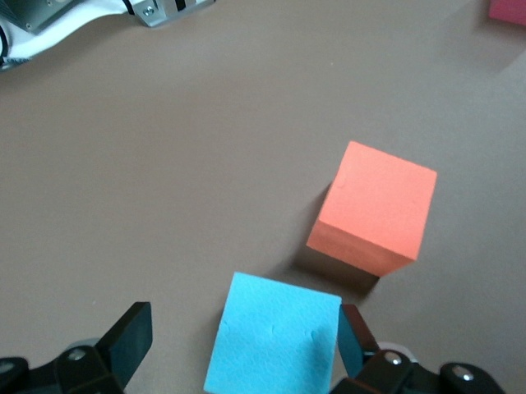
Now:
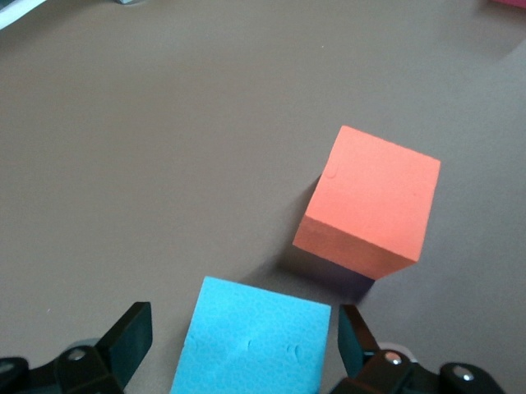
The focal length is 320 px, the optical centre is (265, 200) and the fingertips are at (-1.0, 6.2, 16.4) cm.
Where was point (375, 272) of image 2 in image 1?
[379, 270]
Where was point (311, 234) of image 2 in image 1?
[323, 236]
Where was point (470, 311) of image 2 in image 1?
[466, 305]
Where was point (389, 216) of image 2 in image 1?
[391, 221]
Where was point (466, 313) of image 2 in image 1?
[462, 307]
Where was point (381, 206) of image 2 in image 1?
[384, 212]
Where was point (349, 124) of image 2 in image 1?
[356, 138]
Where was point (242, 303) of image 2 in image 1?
[267, 294]
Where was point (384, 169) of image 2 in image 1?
[387, 180]
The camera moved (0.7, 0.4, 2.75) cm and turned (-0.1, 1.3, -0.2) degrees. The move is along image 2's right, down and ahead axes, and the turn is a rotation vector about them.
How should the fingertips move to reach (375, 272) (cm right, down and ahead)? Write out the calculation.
In image 1: (379, 270)
Lens distortion: small
Corrected for the turn = (379, 270) rotated by (0.1, -1.3, 0.2) degrees = (371, 269)
Shift in x = 371 - 375 = -4 px, too small to triangulate
Depth by eye ≈ 19.4 cm
Right of the camera = (x - centre x) * depth / focal length = (375 - 265) * 19.4 / 320 = 6.7 cm
Down from the camera = (y - centre y) * depth / focal length = (272 - 200) * 19.4 / 320 = 4.4 cm
Offset = (right, down, depth) - fingertips = (6.7, 4.4, 19.4) - (-1.0, 6.2, 16.4) = (7.7, -1.8, 3.0) cm
Would the fingertips close on that exact spot? no
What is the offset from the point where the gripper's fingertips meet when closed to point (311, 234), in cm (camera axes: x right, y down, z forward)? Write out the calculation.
In image 1: (323, 236)
Lens distortion: small
Corrected for the turn = (323, 236) rotated by (0.1, -1.3, 0.2) degrees = (315, 235)
Shift in x = 315 - 311 = 4 px, too small to triangulate
Depth by eye ≈ 18.2 cm
Right of the camera = (x - centre x) * depth / focal length = (311 - 265) * 18.2 / 320 = 2.6 cm
Down from the camera = (y - centre y) * depth / focal length = (234 - 200) * 18.2 / 320 = 1.9 cm
Offset = (right, down, depth) - fingertips = (2.6, 1.9, 18.2) - (-1.0, 6.2, 16.4) = (3.6, -4.3, 1.8) cm
Would the fingertips close on that exact spot? no
